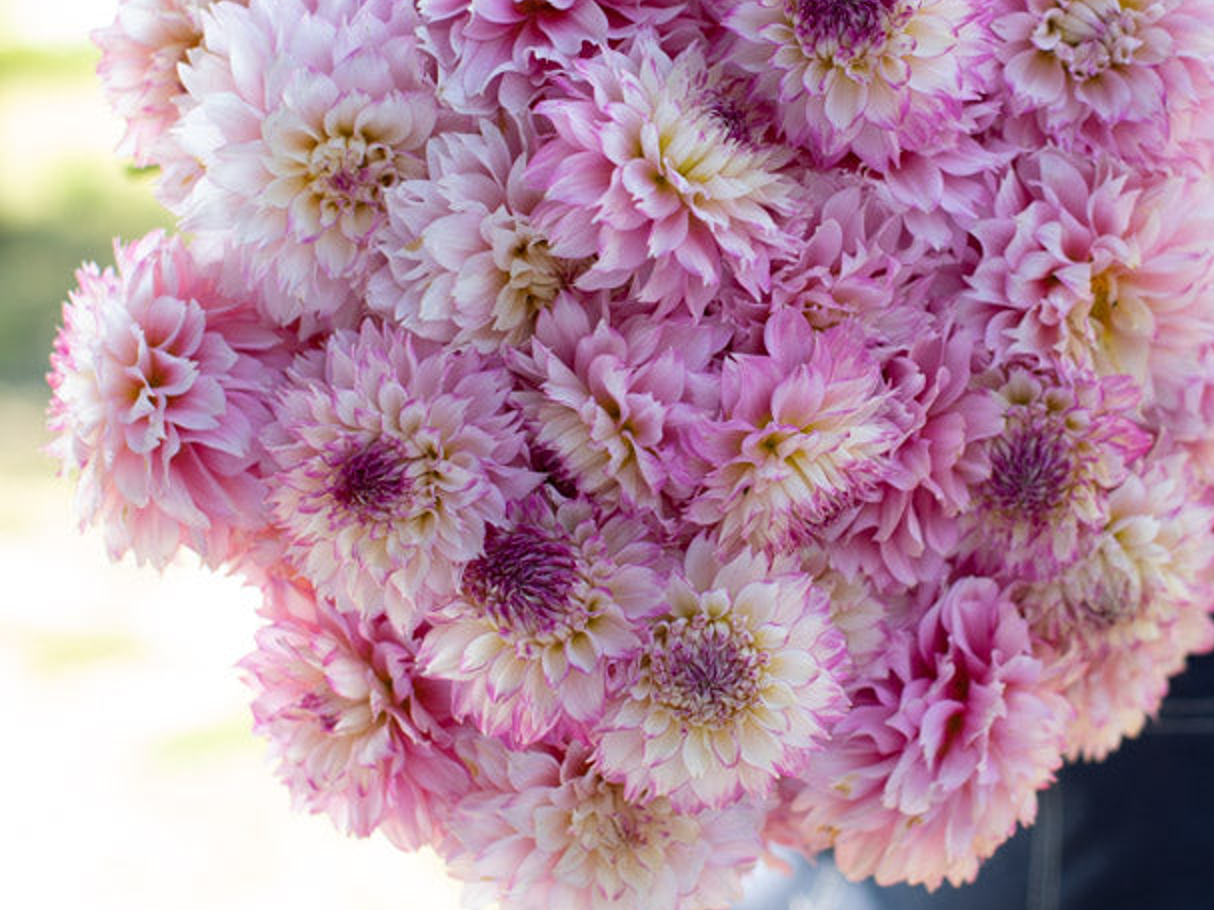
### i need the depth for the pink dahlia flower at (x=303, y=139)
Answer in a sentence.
That's 75.2 centimetres.

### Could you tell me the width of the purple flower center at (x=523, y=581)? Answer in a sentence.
That'd be about 3.4 centimetres.

